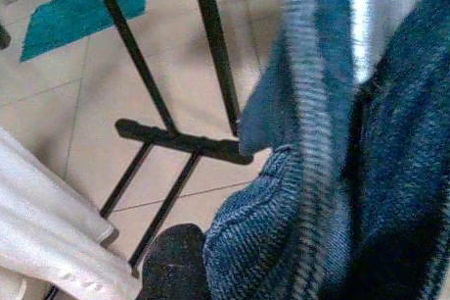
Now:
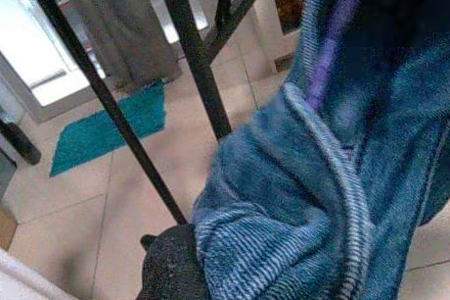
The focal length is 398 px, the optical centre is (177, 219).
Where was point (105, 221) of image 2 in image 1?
[79, 106]
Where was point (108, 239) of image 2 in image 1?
[82, 125]
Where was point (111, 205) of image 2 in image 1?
[85, 91]
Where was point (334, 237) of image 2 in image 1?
on the gripper
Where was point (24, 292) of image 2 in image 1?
out of view
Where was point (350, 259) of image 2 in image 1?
on the gripper
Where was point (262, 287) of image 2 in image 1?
on the gripper
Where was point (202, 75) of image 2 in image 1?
out of view
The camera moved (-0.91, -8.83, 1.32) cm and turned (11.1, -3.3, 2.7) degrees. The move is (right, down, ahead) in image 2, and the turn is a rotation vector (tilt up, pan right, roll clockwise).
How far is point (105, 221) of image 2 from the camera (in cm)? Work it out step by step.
Same point in image 1: (79, 106)
Lens distortion: small
With the camera's turn undone = (79, 106) rotated by (-11.1, 3.3, -2.7) degrees = (103, 191)
Disparity in y = 191 - 221 = -30 px
Pixels from centre = 191 - 219 = -28 px
Depth = (focal length * move down - pixels from centre * move ahead) / disparity = (398 * (-8.83) - (-28) * 1.32) / (-30) = (-3514.34 - (-36.96)) / (-30) = -3477.38 / (-30) = 115.9 cm
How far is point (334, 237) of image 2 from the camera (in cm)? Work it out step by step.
Same point in image 1: it moves with the camera, so can't triangulate
Depth by eye: about 6.3 cm
